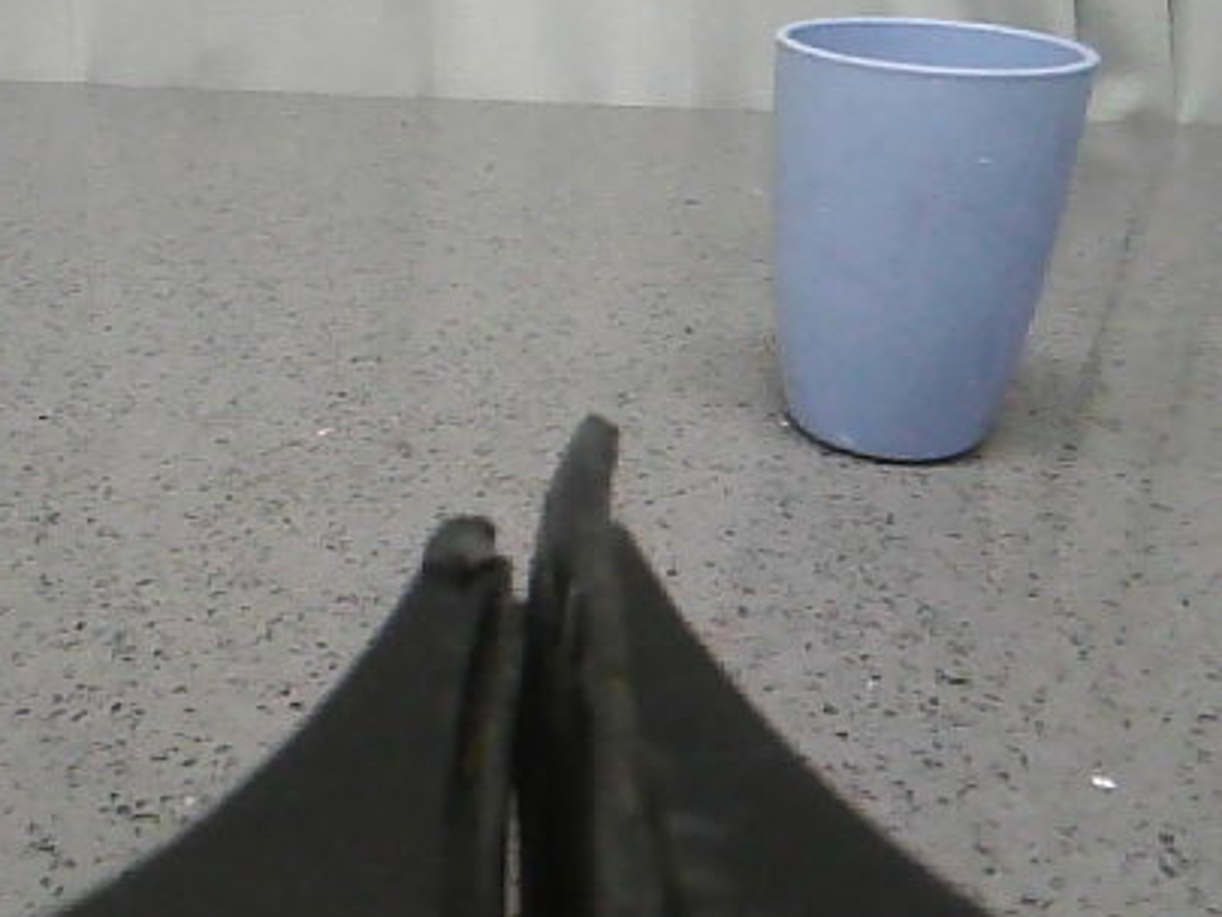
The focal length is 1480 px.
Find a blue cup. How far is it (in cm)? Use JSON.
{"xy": [924, 131], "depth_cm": 34.6}
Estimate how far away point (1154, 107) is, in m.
0.799
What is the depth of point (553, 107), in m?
0.785
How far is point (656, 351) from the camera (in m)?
0.457
